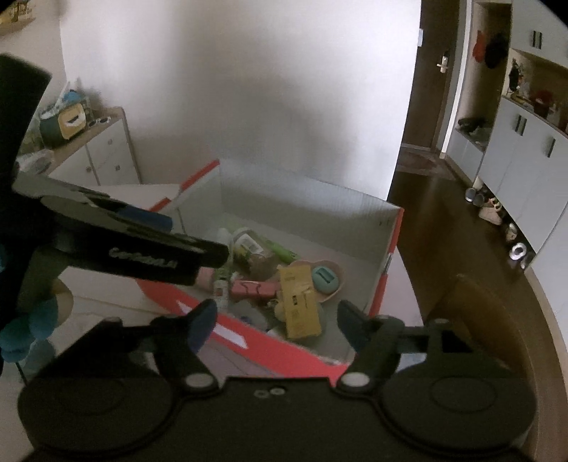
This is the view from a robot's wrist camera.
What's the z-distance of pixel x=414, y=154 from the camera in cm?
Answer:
The depth is 241 centimeters.
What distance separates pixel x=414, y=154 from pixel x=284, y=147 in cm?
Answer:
They're about 189 centimeters apart.
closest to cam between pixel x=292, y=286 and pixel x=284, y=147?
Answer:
Pixel x=292, y=286.
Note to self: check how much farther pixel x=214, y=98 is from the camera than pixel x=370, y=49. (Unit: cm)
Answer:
17 centimeters farther.
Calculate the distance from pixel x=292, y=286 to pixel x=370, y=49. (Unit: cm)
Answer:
Estimated: 100 centimeters.
